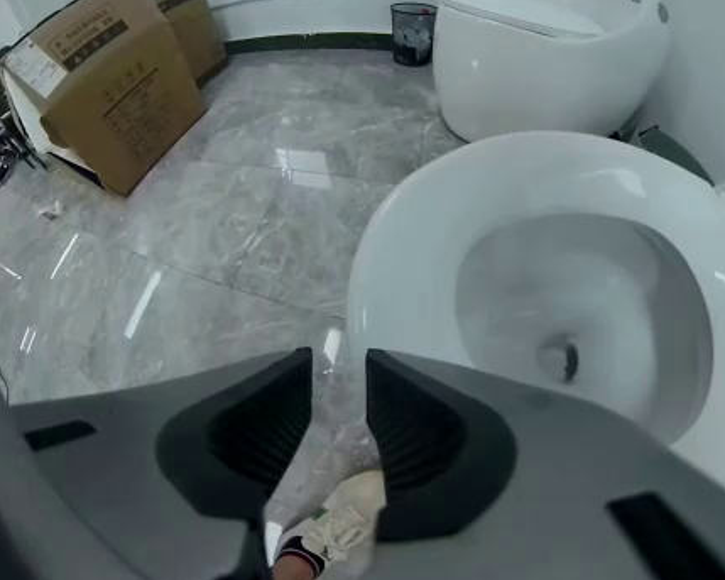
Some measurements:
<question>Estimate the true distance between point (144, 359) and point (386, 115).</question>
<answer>110.8 cm</answer>
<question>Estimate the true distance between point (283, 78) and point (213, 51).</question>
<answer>53.0 cm</answer>
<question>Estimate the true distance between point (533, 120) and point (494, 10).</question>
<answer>31.9 cm</answer>
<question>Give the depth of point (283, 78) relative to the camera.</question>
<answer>93.7 cm</answer>
